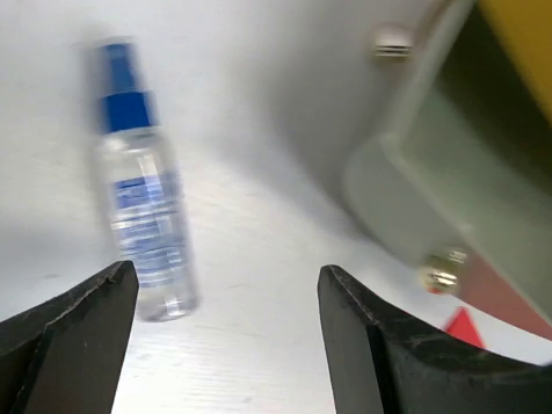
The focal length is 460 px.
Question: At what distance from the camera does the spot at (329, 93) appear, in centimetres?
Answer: ~29 cm.

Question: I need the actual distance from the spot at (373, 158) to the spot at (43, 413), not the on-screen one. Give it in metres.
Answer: ~0.18 m.

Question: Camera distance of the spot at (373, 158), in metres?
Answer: ~0.22 m.

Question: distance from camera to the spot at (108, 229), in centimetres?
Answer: ~22 cm.

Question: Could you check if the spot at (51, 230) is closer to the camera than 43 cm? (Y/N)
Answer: Y.

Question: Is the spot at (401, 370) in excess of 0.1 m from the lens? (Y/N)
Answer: N.

